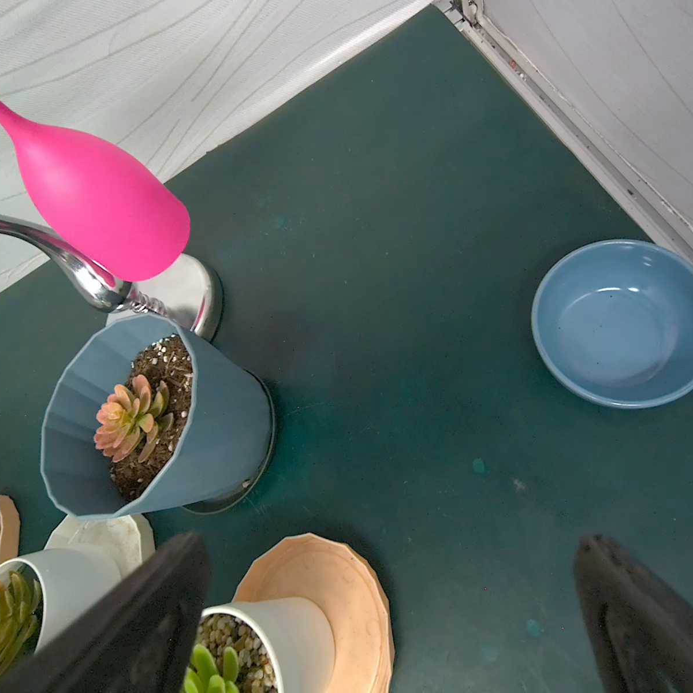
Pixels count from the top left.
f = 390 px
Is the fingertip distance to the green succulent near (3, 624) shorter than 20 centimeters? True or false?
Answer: false
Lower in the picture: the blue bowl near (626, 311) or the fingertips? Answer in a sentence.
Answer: The fingertips are lower in the picture.
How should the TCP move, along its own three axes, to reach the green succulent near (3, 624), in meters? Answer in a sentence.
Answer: Move the gripper 0.297 meters left, 0.232 meters down and 0.115 meters forward.
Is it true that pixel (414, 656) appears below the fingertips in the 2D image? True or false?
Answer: True.
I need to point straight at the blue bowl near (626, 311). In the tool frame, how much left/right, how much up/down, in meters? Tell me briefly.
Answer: You'd move 0.194 meters right and 0.030 meters down.
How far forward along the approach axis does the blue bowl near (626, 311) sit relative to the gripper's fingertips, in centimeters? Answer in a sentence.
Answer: Moving straight along its axis, the tool tip reaches the level of the blue bowl near (626, 311) after 22.6 centimeters.
